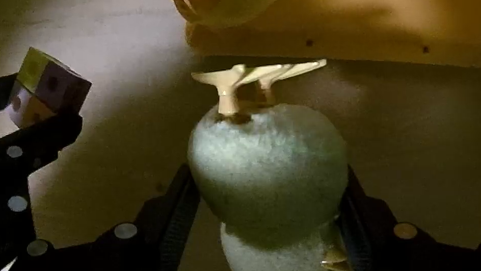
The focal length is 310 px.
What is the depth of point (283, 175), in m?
0.081
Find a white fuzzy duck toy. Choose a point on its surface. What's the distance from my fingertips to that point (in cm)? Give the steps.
Where the fingertips would meet: at (267, 179), depth: about 12.9 cm
White fuzzy duck toy: at (270, 178), depth: about 8.1 cm
Ahead = object depth - fingertip depth = 8.1 - 12.9 = -4.8 cm
Right of the fingertips: about 0.0 cm
Down from the fingertips: about -1.4 cm
Straight-line distance = sqrt(ahead^2 + right^2 + down^2) = sqrt((-4.8)^2 + 0.0^2 + (-1.4)^2) = 5.0 cm
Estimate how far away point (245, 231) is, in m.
0.087
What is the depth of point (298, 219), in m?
0.082
